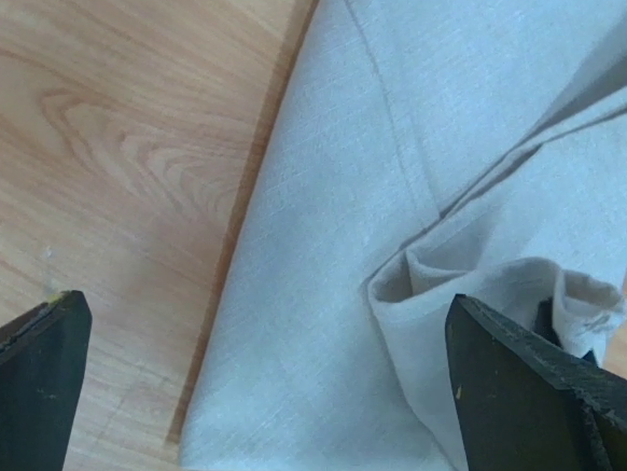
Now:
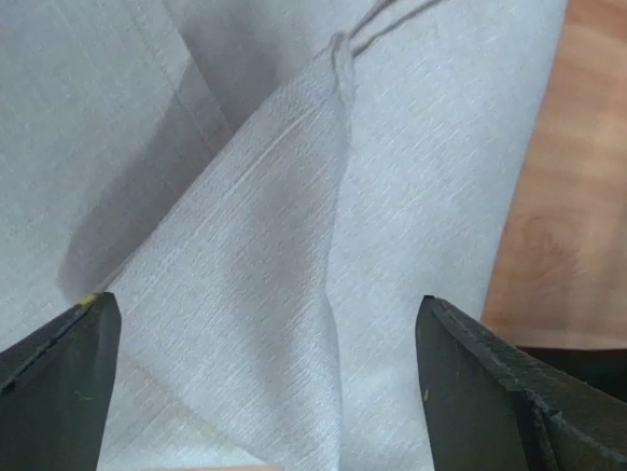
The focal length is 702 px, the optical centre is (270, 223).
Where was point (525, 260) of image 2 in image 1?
hidden
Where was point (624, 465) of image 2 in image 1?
on the gripper
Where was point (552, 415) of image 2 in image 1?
on the gripper
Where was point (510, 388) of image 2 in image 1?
on the gripper
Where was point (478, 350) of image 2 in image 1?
on the gripper
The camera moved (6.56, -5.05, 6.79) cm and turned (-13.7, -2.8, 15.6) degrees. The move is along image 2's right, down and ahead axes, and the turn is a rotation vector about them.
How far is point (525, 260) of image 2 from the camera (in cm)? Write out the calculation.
Same point in image 1: hidden, so can't triangulate
Depth by eye ≈ 31.4 cm
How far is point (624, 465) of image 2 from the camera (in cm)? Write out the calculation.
Same point in image 1: it moves with the camera, so can't triangulate
Depth by eye ≈ 6.4 cm
